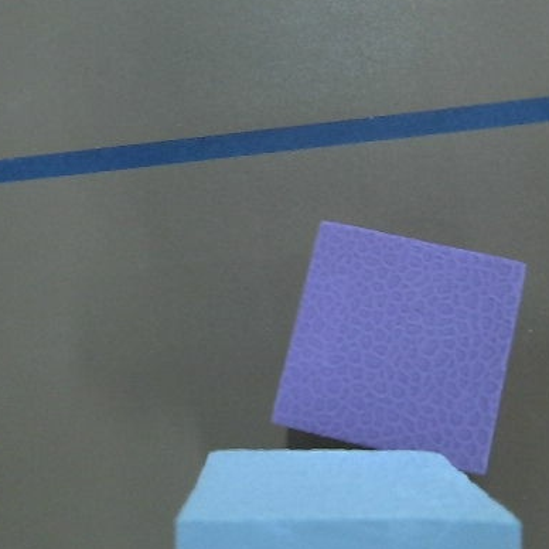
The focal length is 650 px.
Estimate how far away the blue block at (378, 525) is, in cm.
10.9
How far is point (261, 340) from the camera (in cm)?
25.2
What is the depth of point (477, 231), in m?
0.251
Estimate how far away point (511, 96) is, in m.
0.258
